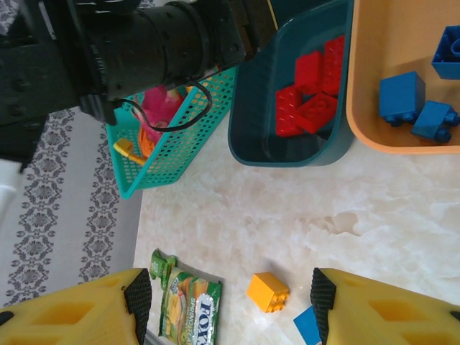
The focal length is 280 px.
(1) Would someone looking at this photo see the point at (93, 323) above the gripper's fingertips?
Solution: no
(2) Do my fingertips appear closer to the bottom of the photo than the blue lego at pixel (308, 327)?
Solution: no
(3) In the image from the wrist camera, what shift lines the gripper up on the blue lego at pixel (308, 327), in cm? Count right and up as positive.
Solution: +8.5, -20.8
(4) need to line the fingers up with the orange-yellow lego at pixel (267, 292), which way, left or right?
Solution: right
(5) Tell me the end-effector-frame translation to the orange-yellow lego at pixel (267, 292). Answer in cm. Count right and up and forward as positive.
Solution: +4.7, -21.0, +18.3
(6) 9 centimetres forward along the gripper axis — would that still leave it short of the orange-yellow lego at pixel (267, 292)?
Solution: yes
